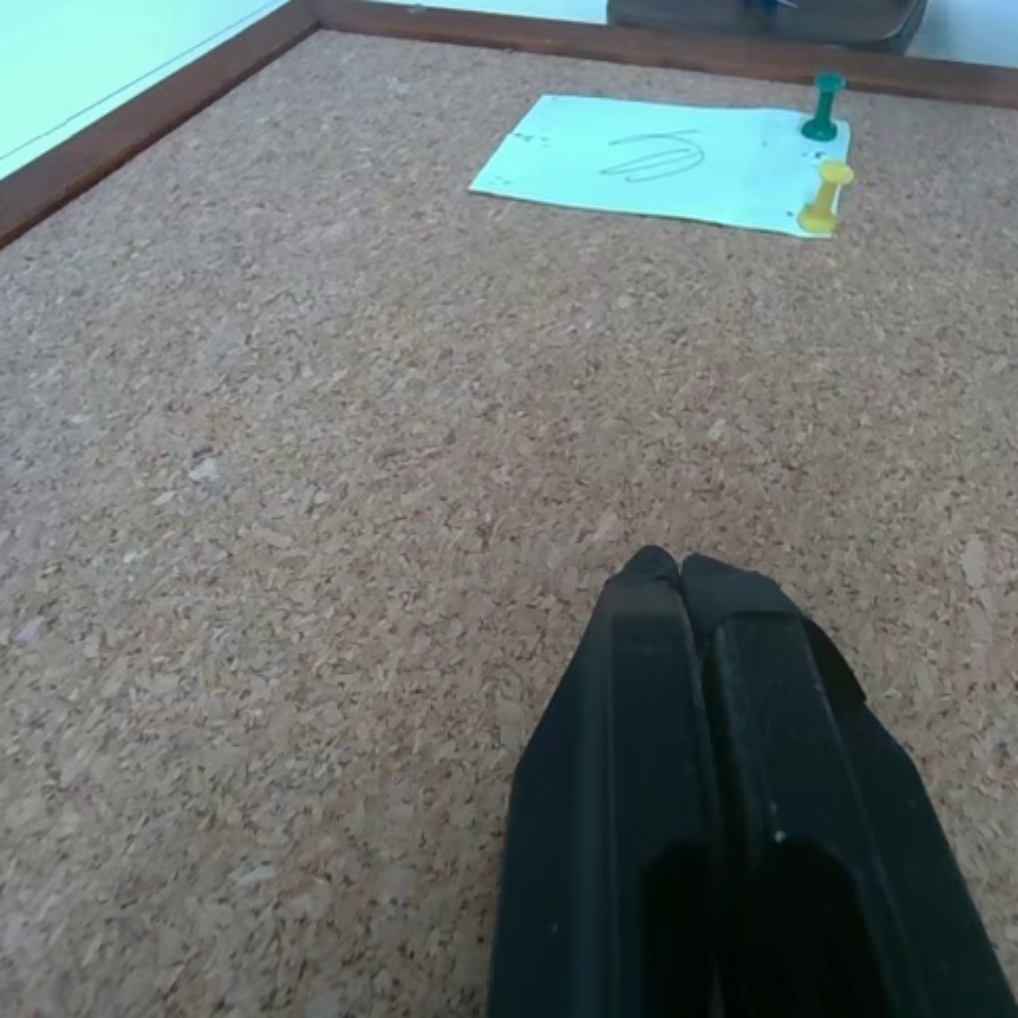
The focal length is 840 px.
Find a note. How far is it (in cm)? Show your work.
Position in the image: (732, 168)
Edges: (508, 136), (819, 177)
Size in the image = √((819 − 508)² + (177 − 136)²) = 314 px
Actual size ≈ 7.2 cm
Depth = focal length × actual size / size in the image = 840 × 7.2 / 314 = 19.3 cm
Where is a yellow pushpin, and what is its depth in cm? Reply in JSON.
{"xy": [817, 217], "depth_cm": 16.7}
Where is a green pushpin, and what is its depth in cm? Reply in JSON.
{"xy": [817, 128], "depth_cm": 18.9}
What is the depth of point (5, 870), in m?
0.088
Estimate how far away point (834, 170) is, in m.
0.180
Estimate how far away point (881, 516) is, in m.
0.117
